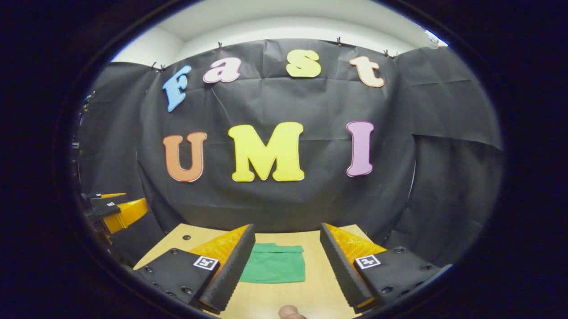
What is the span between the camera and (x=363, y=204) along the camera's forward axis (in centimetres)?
69.9

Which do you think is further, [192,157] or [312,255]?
[192,157]

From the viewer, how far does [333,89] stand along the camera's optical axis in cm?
65.7

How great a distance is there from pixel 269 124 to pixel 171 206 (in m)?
0.83

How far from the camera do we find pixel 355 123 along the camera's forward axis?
0.65 metres

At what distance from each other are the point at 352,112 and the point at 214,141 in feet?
2.36

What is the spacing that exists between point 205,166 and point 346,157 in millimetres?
715

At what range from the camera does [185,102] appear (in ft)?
2.09

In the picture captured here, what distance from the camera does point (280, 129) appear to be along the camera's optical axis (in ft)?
2.19

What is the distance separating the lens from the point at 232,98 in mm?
653

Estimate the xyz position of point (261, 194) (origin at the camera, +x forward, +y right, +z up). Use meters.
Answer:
(0.680, -0.109, -0.192)

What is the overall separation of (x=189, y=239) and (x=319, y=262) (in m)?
0.68

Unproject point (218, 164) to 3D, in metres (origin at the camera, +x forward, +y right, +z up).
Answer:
(0.673, -0.328, -0.025)

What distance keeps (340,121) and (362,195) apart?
464mm

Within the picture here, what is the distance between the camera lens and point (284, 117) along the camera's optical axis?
66.7 cm

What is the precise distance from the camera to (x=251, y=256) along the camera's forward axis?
0.51m

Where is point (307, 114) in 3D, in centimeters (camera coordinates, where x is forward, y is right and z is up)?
(66.6, 11.4, 24.4)

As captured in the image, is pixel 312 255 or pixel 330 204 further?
pixel 330 204

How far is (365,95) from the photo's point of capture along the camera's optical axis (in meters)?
0.65

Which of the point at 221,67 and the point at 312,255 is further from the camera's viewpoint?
the point at 221,67

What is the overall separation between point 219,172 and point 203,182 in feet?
0.39
